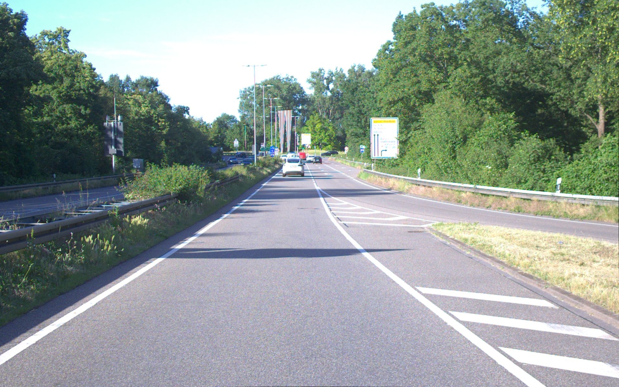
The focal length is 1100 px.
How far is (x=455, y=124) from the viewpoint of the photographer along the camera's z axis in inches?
2550

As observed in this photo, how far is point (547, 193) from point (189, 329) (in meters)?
31.3

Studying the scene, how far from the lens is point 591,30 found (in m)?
71.2

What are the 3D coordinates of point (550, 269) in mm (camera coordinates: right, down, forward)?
(3525, 1147, 16031)

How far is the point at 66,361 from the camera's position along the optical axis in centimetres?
896

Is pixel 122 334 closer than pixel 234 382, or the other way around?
pixel 234 382

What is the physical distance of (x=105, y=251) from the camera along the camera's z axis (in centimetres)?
1792

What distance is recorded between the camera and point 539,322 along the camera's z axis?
11.4 meters

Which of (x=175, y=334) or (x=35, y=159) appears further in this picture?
(x=35, y=159)

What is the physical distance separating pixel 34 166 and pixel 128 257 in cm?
6075

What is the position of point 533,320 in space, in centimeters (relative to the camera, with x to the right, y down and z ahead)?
(235, 136, 1150)

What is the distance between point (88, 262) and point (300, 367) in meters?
8.82

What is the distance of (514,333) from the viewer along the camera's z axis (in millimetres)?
10599

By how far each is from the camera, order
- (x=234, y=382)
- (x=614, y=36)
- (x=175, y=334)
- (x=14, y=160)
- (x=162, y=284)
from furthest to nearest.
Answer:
(x=14, y=160), (x=614, y=36), (x=162, y=284), (x=175, y=334), (x=234, y=382)

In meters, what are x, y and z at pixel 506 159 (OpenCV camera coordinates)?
(10.51, -1.58, 58.28)

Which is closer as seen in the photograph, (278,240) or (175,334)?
(175,334)

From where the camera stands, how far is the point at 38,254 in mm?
15301

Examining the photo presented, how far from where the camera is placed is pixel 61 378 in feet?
27.1

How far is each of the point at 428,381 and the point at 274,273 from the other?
8335mm

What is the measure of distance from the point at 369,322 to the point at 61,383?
4148 millimetres

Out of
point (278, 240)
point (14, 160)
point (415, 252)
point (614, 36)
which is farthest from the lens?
point (14, 160)

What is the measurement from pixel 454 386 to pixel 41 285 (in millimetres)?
7631

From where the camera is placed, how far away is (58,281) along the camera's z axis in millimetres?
14517
